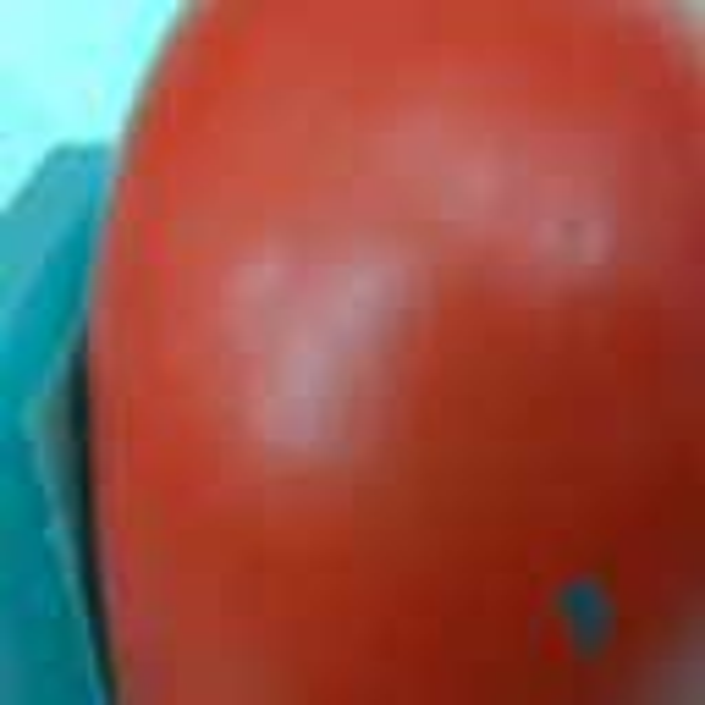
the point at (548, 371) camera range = 46 mm
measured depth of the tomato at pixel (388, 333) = 46 mm
